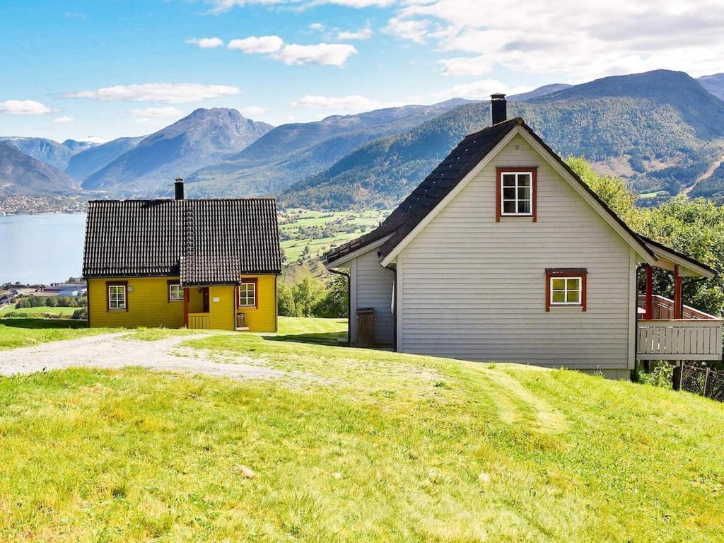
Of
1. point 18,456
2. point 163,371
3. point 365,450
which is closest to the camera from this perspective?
point 18,456

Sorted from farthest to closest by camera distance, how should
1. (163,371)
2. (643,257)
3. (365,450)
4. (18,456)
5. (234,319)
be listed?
(234,319) > (643,257) > (163,371) > (365,450) > (18,456)

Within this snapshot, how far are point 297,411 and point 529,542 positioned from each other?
16.2 ft

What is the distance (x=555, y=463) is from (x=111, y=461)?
6523mm

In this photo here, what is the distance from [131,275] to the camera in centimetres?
3092

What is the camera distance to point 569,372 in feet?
60.1

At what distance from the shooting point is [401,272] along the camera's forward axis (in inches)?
842

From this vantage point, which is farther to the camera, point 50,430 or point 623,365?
point 623,365

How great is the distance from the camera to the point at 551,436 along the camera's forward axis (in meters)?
12.0

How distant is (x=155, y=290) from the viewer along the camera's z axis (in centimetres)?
3136

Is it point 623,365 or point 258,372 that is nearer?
point 258,372

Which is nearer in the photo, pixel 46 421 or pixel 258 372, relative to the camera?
pixel 46 421

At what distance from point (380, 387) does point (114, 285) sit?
20591 millimetres

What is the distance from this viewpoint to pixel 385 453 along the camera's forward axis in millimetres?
10406

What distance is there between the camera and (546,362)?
21.6 meters

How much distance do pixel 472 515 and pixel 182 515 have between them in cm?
354

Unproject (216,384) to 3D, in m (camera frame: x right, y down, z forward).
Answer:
(-2.77, 2.15, 13.25)

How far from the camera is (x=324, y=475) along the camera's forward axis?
367 inches

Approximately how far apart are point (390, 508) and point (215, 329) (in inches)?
891

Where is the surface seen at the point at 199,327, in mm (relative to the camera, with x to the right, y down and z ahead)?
(-7150, 2466, 30500)

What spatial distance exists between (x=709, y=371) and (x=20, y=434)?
63.3ft

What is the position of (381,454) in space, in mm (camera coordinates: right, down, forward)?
(289, 2720, 10344)

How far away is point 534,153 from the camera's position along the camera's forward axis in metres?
21.1
